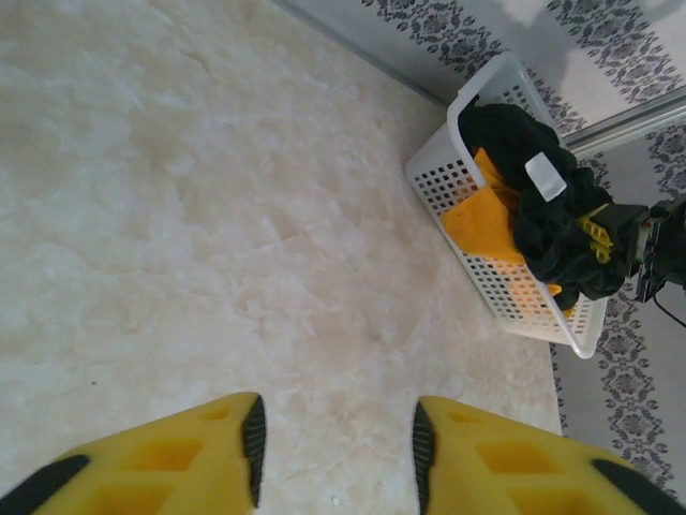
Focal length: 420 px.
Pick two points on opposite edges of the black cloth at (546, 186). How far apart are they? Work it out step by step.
True span ≈ 24.4 cm
Opposite edges: (506, 104), (601, 297)
Span in pixels = √((601 − 506)² + (297 − 104)²) = 215 px
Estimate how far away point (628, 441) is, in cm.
62.9
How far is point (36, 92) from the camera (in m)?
0.282
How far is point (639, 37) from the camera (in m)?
0.540
